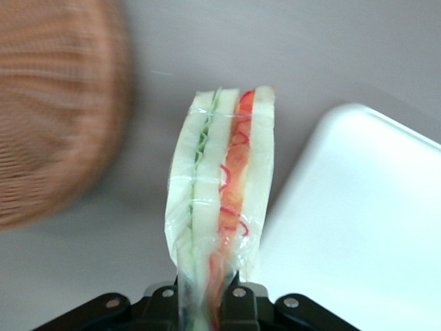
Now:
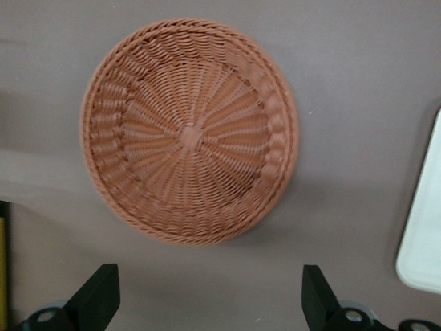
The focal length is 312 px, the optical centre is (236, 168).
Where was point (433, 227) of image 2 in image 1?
[283, 256]
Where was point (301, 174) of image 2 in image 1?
[134, 158]
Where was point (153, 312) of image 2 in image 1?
out of view
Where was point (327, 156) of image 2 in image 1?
[174, 142]
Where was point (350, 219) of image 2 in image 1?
hidden
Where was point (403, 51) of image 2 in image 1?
[307, 21]
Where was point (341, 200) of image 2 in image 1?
hidden
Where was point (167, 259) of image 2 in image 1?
out of view
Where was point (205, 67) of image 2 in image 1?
out of view
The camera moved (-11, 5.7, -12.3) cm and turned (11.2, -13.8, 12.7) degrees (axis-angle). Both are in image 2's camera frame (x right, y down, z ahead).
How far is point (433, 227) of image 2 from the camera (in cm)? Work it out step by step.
In image 1: (283, 256)
Lens distortion: small
Without the rotation = (283, 256) rotated by (-11.2, 13.8, -12.7) degrees = (401, 313)
Disparity in y = 313 − 227 = 86 px
Pixels from centre = 313 − 168 = 145 px
Depth = (focal length × move down − pixels from centre × move ahead) / disparity = (312 × 5.7 − 145 × (-12.3)) / 86 = (1778.4 − (-1783.5)) / 86 = 3561.9 / 86 = 41.4 cm
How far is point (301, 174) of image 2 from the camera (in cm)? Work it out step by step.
In image 1: (134, 158)
Lens distortion: small
Without the rotation = (134, 158) rotated by (-11.2, 13.8, -12.7) degrees = (218, 232)
Disparity in x = 218 − 301 = -83 px
Pixels from centre = 218 − 236 = -18 px
Depth = (focal length × move right − pixels from centre × move ahead) / disparity = (312 × (-11) − (-18) × (-12.3)) / (-83) = (-3432 − 221.4) / (-83) = -3653.4 / (-83) = 44.0 cm
